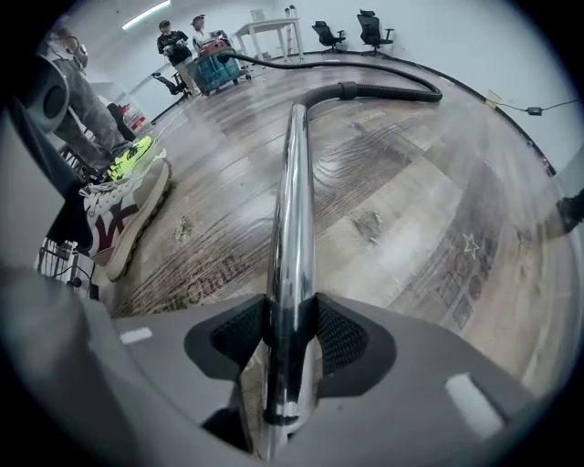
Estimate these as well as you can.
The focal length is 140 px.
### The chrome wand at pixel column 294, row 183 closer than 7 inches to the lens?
yes

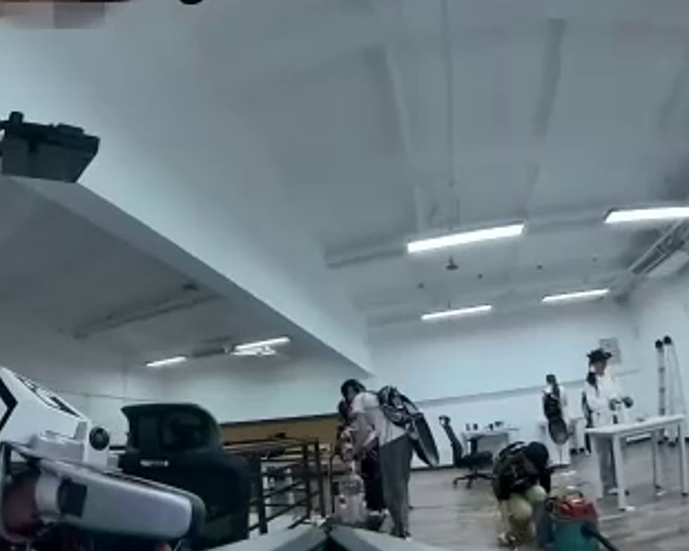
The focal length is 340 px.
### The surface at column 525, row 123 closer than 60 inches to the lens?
no

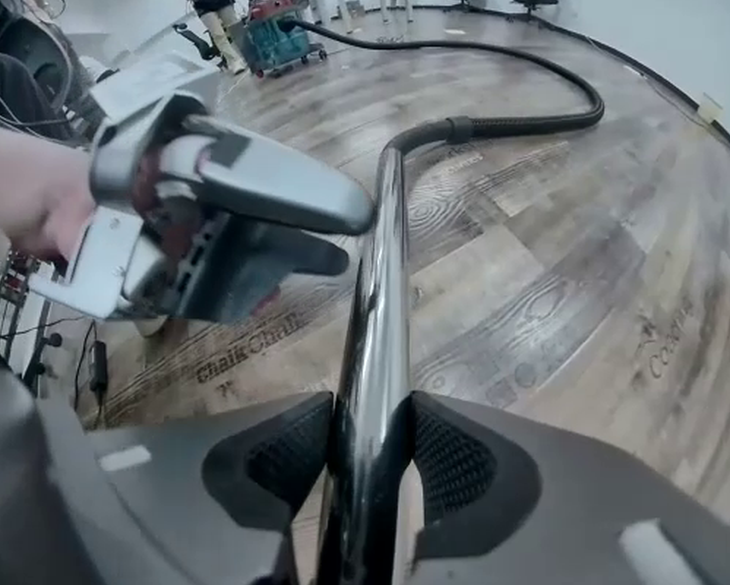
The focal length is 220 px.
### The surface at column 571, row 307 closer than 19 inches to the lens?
yes

